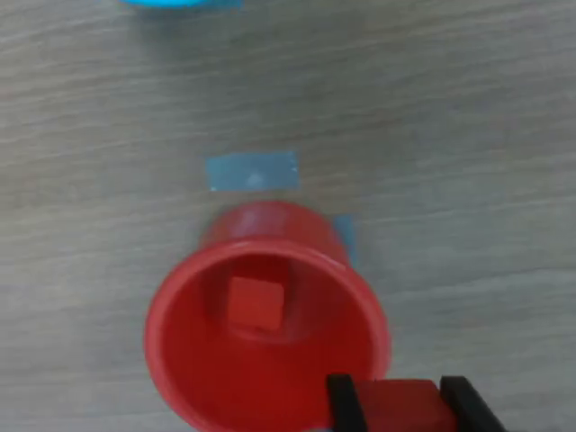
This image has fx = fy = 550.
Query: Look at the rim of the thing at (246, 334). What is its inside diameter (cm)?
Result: 8.4 centimeters
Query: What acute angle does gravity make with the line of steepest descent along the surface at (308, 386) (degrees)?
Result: 4 degrees
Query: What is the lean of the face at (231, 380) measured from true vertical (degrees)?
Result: 1 degree
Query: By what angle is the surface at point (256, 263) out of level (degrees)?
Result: 78 degrees
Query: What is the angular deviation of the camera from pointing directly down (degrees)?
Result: 20 degrees
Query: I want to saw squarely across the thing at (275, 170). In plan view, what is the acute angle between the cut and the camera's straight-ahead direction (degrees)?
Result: 3 degrees
